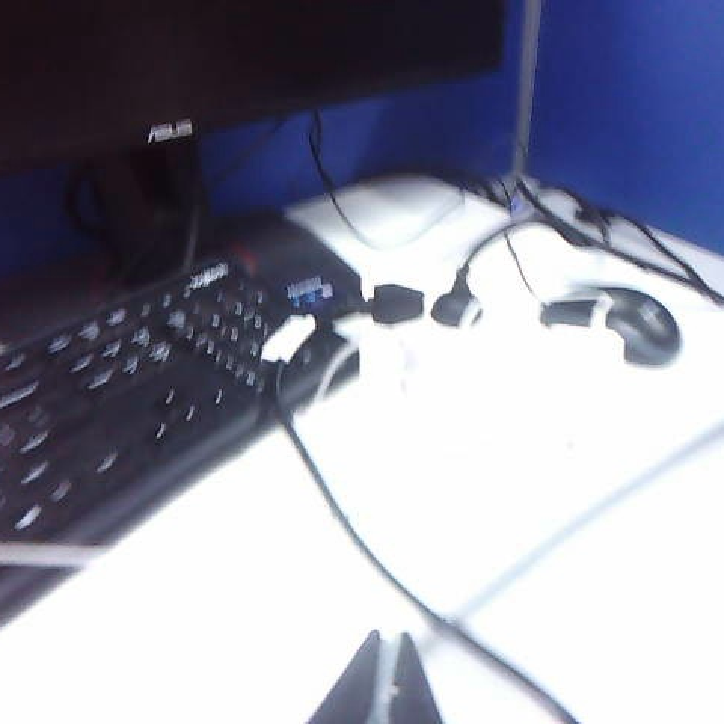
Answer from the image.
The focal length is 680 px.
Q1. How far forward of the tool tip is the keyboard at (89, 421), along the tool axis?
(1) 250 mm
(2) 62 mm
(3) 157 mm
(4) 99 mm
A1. 1

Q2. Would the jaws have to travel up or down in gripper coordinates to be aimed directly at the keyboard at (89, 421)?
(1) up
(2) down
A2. 2

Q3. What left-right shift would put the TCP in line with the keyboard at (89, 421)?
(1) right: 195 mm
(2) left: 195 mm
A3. 2

